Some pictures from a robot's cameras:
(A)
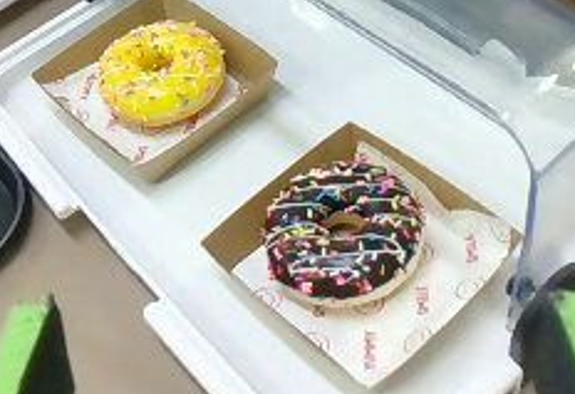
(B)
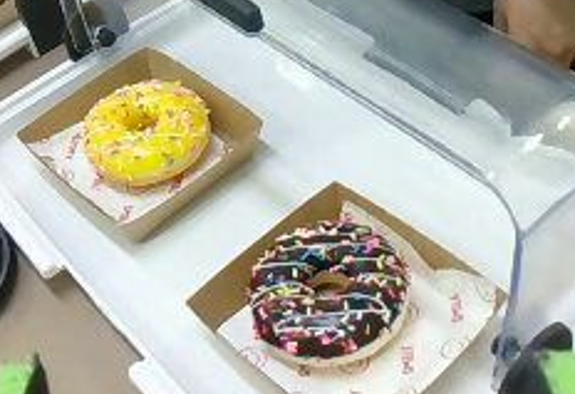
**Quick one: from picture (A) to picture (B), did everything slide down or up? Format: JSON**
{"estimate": "down"}

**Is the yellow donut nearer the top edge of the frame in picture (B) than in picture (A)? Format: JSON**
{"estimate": "no"}

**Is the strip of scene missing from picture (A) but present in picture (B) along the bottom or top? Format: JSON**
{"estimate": "top"}

